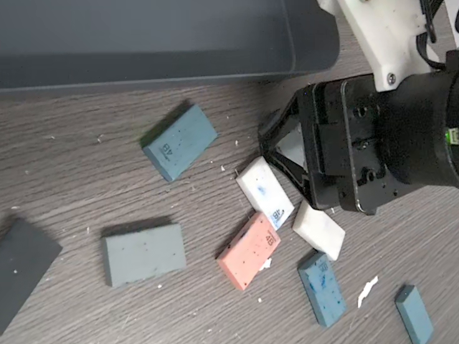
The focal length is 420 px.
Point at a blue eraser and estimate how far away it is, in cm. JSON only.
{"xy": [187, 139], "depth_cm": 26.0}
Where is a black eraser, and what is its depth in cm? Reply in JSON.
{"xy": [4, 281], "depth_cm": 19.0}
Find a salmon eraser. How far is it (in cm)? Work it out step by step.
Location: (253, 245)
Edges: (228, 277), (271, 224)
Apparent size = sqrt((271 - 228)^2 + (277 - 224)^2) = 68 px
Physical size ≈ 4.6 cm
Distance = focal length * physical size / apparent size = 420 * 4.6 / 68 = 28.4 cm
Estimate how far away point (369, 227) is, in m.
0.372
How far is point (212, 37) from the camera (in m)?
0.293
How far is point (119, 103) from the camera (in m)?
0.247
